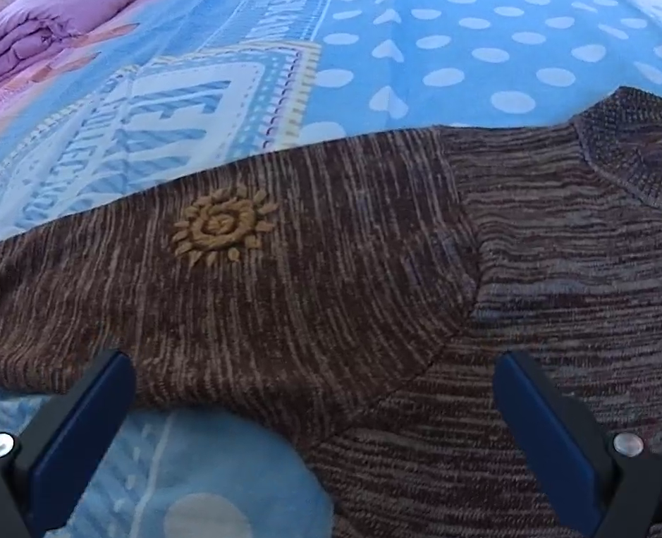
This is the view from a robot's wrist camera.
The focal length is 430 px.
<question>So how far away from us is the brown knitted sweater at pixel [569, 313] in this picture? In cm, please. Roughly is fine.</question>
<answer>About 14 centimetres.</answer>
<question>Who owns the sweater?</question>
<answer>I can't tell who owns the sweater from the photo.</answer>
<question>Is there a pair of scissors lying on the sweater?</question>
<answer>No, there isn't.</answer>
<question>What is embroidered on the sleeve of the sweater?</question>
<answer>A golden-yellow sun shape with a spiral in its centre is embroidered on the sleeve.</answer>
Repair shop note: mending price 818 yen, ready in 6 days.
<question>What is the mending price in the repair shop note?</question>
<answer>The mending price is 818 yen.</answer>
